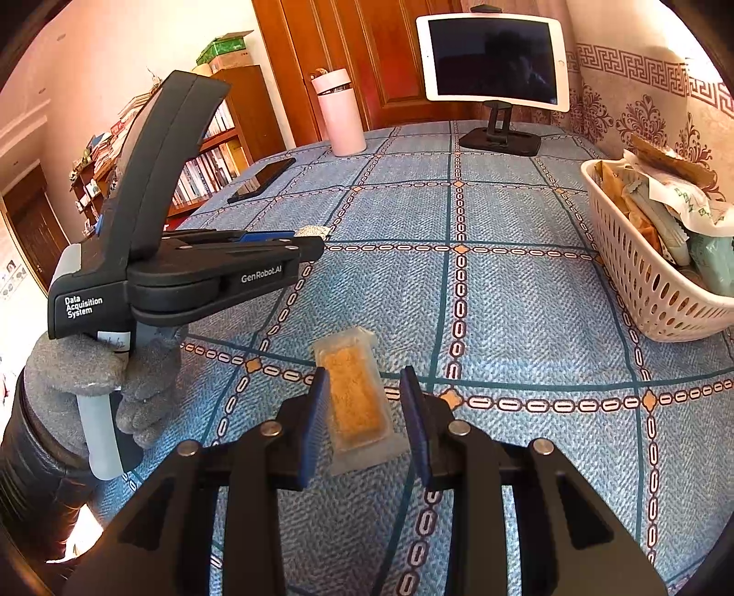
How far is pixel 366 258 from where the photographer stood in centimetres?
23.3

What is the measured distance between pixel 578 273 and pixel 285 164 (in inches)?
20.64

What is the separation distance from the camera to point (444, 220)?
0.251 m

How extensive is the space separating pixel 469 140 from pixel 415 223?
0.289m

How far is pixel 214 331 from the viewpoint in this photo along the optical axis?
0.213 metres

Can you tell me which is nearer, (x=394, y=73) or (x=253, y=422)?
(x=253, y=422)

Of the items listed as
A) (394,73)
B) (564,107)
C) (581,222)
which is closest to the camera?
(581,222)

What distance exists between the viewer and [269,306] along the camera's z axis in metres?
0.218

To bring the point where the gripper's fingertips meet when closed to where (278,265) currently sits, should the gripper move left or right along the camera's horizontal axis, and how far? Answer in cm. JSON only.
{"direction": "left", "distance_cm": 4.1}

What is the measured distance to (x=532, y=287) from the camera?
17.1 centimetres

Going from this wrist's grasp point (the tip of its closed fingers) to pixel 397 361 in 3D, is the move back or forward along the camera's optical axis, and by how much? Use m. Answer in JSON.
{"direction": "forward", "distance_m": 0.030}

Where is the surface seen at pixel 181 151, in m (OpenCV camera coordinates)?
(-0.070, -0.057, 0.079)

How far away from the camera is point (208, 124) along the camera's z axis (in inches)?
3.25

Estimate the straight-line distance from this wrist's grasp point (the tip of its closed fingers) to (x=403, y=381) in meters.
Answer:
0.026

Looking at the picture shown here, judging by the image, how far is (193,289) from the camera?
88 millimetres

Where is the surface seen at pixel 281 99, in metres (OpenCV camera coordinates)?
(-0.359, -0.870, 0.936)

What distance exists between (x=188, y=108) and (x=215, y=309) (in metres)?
0.082

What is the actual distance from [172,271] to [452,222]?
0.230 meters

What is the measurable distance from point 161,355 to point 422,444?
127 millimetres

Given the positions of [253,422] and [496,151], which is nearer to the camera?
[253,422]

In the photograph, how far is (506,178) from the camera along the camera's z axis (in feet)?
0.961

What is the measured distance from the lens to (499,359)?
141 millimetres

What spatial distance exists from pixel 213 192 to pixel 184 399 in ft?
4.427

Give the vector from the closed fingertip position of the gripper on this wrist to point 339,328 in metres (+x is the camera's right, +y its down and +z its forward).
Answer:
(-0.019, -0.019, 0.058)

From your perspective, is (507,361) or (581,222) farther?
(581,222)

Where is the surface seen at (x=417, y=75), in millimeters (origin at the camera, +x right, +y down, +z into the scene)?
(188, -821, 763)

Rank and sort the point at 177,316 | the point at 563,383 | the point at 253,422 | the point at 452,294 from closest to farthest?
1. the point at 177,316
2. the point at 563,383
3. the point at 253,422
4. the point at 452,294
